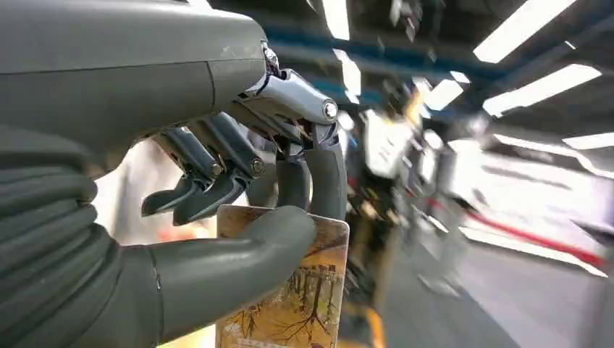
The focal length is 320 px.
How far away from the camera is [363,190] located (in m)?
2.088
